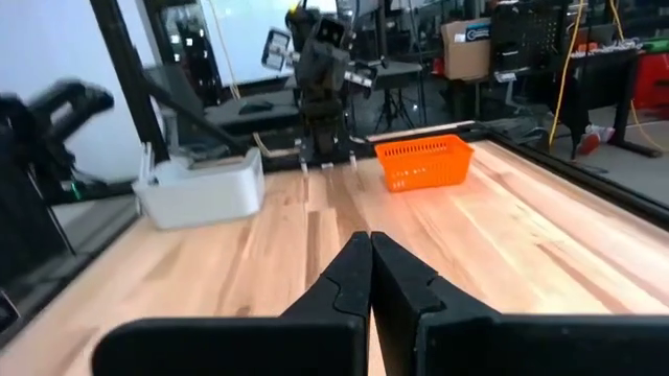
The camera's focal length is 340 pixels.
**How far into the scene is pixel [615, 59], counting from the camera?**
Approximately 2.29 m

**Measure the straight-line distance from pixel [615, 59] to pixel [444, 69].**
Approximately 1.13 m

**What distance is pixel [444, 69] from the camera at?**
Approximately 2.43 m

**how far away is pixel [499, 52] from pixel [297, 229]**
Approximately 2.13 m

